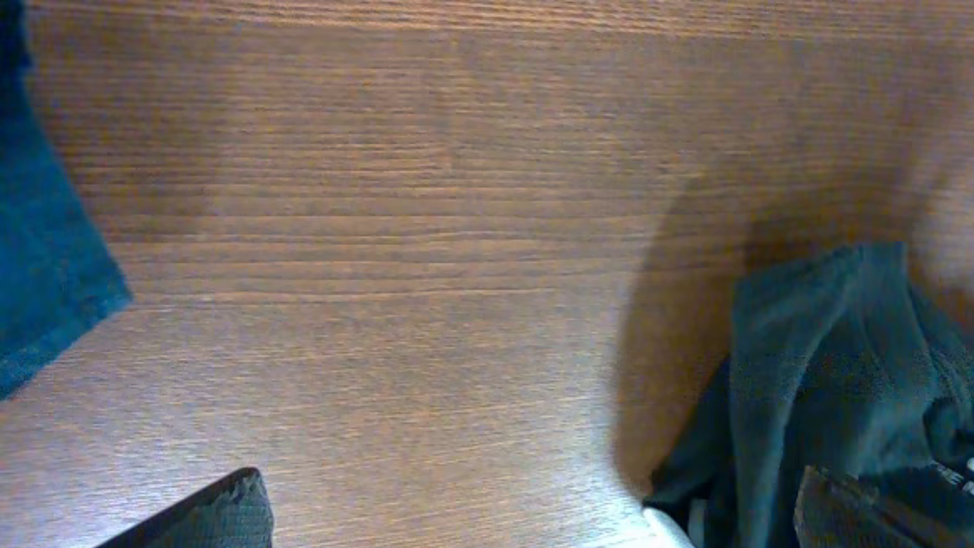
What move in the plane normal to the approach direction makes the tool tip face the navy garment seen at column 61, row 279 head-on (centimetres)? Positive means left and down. 13.9, -0.9
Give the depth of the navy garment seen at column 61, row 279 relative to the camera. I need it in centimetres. 15.7
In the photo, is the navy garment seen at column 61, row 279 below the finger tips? no
